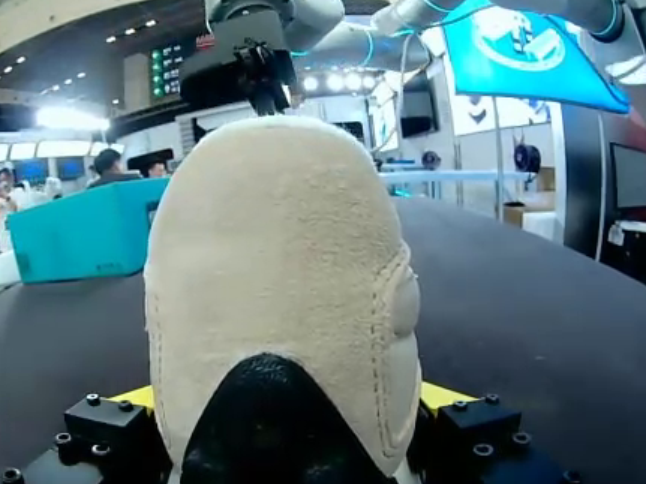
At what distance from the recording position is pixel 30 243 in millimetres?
384

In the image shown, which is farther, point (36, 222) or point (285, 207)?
point (36, 222)

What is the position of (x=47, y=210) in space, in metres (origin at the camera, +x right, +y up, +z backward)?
(-0.448, 0.061, -0.373)

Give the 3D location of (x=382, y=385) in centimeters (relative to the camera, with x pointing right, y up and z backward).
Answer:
(1.3, -3.0, -6.2)

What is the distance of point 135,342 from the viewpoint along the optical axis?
8.58 inches

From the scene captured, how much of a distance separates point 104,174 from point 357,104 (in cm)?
527.3

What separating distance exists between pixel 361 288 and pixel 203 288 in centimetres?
3.2

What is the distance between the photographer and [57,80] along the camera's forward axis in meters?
4.074

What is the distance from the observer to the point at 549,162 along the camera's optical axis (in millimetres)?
2640

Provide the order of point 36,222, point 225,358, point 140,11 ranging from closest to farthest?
point 225,358, point 36,222, point 140,11

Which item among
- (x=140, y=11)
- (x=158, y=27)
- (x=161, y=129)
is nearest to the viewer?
(x=140, y=11)

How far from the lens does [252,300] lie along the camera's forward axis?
0.194 ft

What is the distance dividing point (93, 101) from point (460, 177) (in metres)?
6.830

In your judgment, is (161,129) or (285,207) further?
(161,129)

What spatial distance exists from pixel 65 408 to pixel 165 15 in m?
6.391

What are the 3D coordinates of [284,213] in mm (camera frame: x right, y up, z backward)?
(-8, 6, -63)

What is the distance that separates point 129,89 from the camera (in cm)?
526.8

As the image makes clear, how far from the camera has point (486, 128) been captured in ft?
12.235

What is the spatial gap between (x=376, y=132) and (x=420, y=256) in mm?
6139

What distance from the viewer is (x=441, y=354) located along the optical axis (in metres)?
0.183

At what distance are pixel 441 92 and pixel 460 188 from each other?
184.9cm

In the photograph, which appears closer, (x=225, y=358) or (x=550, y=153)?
(x=225, y=358)

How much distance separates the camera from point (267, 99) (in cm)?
27.0
